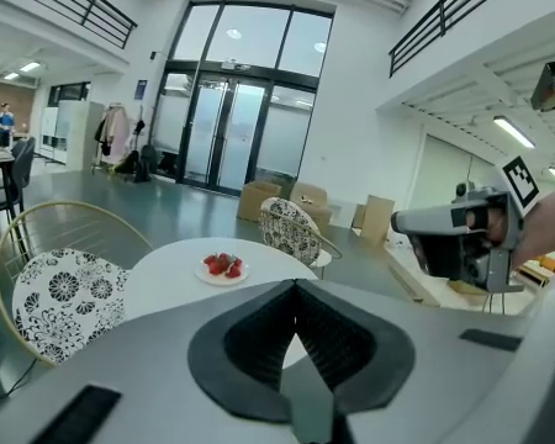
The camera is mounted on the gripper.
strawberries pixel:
[223, 265]
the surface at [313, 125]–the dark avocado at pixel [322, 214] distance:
can't see any dark avocado
